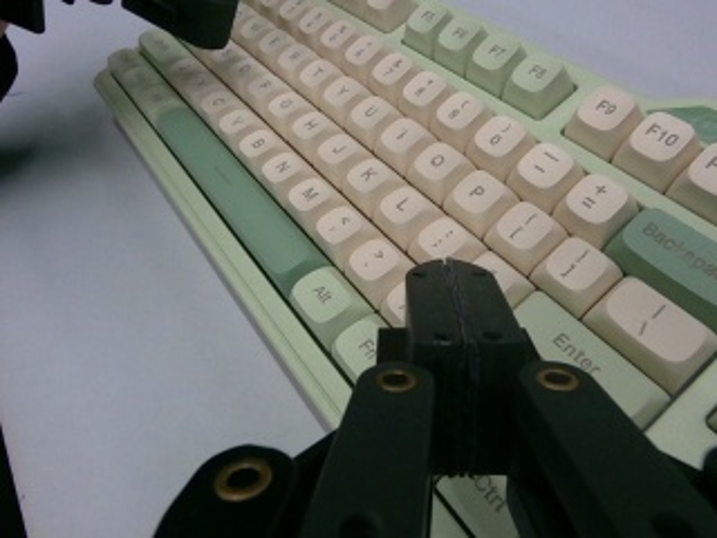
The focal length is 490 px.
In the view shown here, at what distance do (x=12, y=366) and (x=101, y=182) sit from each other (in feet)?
0.312

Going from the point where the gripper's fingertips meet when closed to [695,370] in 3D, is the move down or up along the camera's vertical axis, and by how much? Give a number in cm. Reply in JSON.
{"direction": "down", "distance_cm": 1.8}

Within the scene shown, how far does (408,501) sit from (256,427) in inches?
4.74

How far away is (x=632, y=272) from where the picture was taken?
0.397 feet

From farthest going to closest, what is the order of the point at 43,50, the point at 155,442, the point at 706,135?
the point at 43,50
the point at 155,442
the point at 706,135

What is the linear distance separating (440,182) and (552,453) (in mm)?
111

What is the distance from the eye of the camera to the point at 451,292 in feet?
0.281

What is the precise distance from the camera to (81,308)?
0.209 m

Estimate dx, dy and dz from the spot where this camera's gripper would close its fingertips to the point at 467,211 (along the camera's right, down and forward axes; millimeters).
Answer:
(14, -24, 35)

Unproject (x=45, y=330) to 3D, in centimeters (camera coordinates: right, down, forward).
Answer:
(-12.5, 2.5, 20.7)

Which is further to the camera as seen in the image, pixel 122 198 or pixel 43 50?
pixel 43 50

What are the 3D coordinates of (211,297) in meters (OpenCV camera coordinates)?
(-0.056, 0.011, 0.193)

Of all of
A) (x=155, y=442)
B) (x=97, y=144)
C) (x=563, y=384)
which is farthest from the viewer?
(x=97, y=144)

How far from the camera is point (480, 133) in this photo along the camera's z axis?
15.5 cm

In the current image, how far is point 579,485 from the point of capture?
1.91 inches

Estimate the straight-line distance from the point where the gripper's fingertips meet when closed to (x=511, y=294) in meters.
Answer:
0.028

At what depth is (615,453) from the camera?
0.051 metres

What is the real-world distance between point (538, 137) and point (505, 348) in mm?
107

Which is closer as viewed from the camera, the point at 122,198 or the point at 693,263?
the point at 693,263

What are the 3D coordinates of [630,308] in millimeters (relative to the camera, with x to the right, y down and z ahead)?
(67, 10, 114)

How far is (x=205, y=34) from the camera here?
194 mm

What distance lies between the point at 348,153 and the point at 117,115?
135 millimetres

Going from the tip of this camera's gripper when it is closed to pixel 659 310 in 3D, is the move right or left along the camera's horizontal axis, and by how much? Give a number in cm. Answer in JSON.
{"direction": "right", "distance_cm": 5.4}

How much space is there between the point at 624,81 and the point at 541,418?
7.52 inches

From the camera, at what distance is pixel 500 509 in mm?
102

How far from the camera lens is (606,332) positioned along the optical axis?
0.382 ft

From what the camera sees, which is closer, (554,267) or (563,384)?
(563,384)
